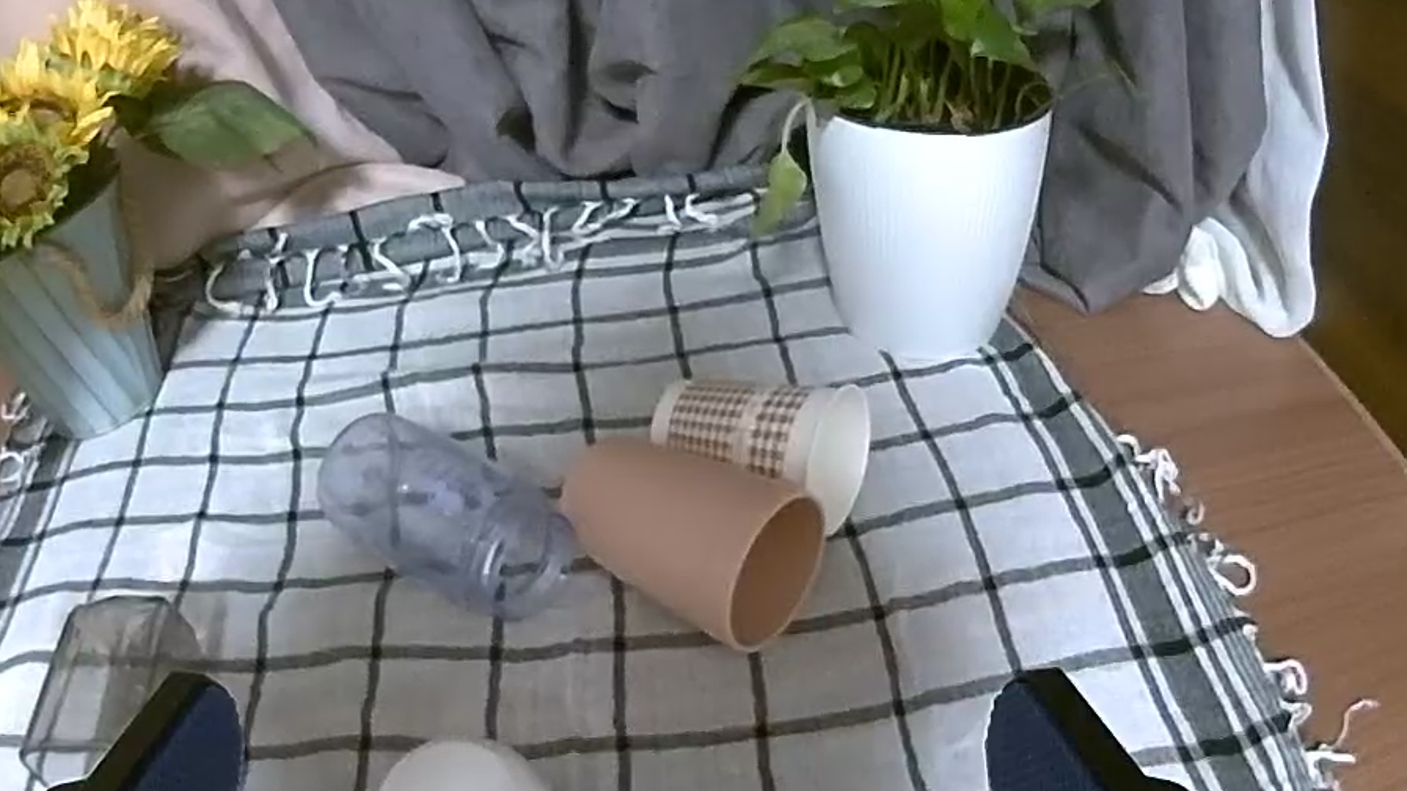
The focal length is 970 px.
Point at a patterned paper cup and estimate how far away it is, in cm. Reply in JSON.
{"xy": [767, 430], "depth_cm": 43.8}
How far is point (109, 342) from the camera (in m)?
0.572
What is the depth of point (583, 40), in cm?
62.4
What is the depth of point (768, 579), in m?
0.422
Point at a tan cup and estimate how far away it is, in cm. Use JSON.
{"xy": [705, 543], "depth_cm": 38.6}
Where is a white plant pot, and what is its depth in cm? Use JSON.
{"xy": [930, 234], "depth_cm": 49.0}
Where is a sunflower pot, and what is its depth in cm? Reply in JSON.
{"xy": [79, 317], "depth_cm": 54.3}
